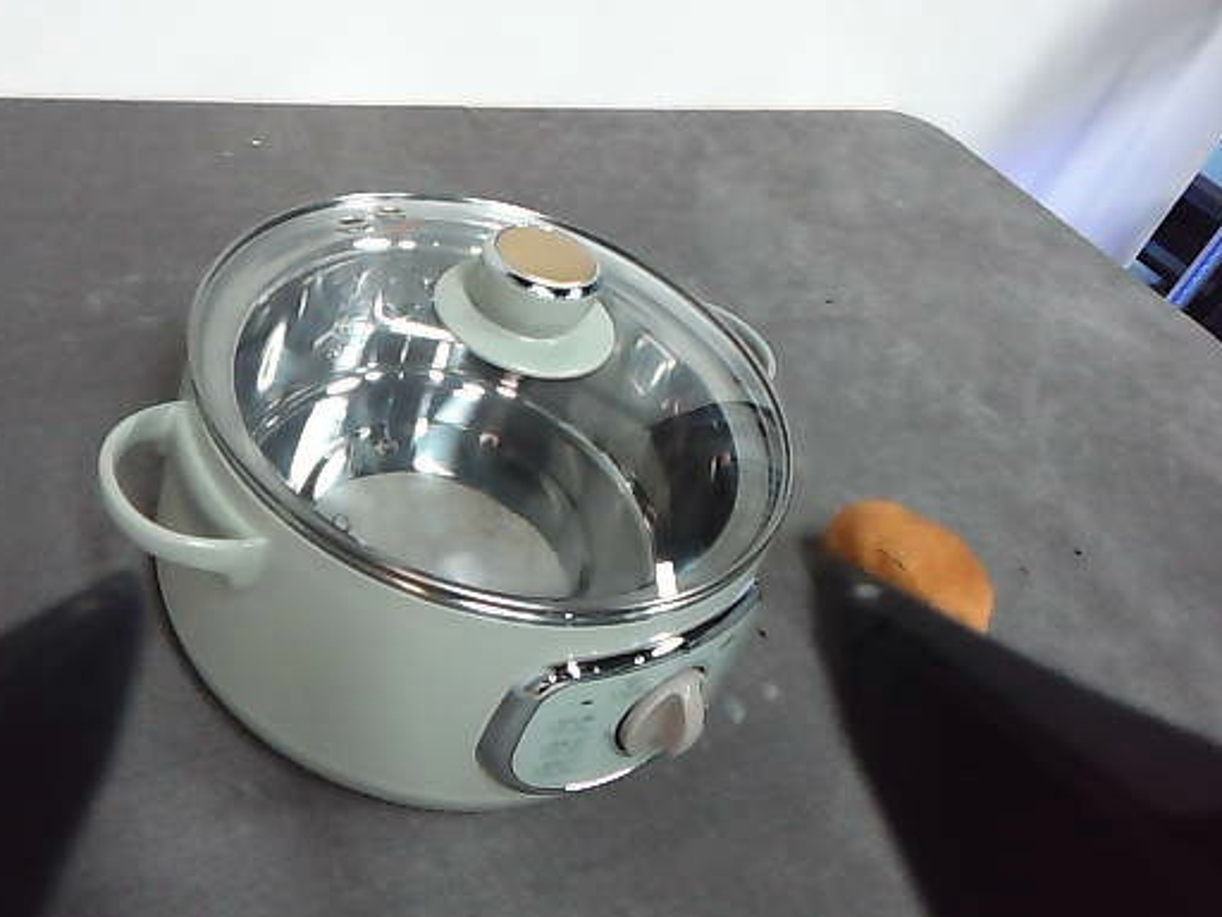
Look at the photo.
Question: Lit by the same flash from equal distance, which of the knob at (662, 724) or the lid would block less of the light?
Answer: The knob

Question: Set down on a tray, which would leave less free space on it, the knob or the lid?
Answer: The lid

